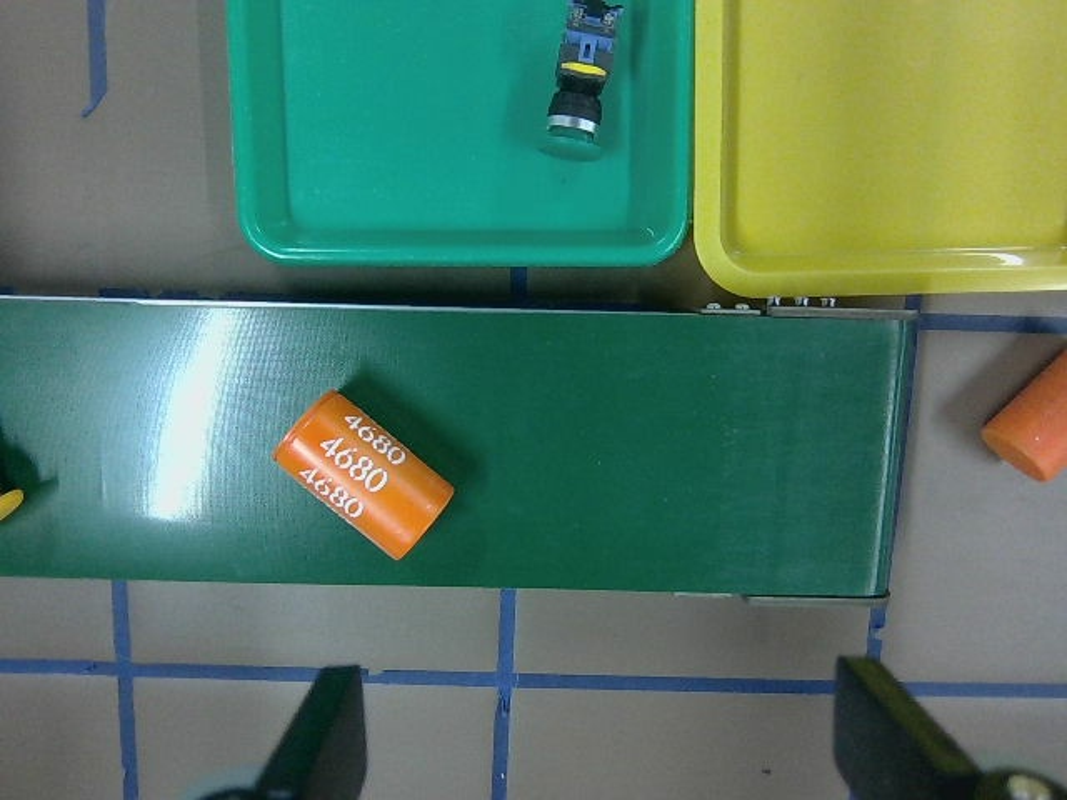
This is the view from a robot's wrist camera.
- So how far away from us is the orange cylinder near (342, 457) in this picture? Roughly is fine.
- About 39 cm from the camera.
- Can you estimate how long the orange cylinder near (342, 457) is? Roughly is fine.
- 8 cm.
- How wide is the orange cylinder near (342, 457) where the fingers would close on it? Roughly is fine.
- My estimate is 5 cm.
